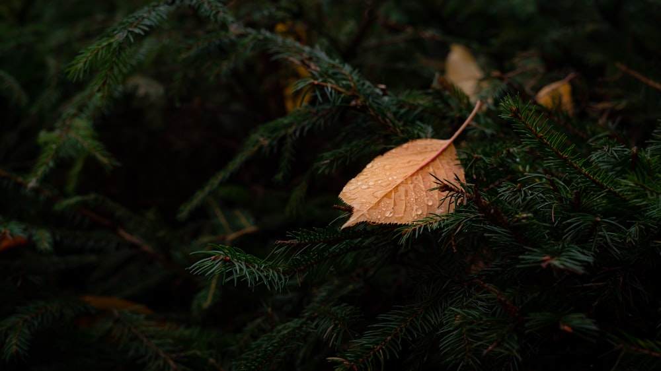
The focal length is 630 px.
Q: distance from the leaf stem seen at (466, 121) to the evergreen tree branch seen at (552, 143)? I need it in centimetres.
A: 6.9 cm
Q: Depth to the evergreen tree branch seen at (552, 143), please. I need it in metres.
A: 0.295 m
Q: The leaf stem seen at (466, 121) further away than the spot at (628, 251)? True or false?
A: True
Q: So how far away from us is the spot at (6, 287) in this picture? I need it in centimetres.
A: 41.8 cm
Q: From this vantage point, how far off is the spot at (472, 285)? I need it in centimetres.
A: 31.1 cm
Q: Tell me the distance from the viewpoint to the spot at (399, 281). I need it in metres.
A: 0.403 m
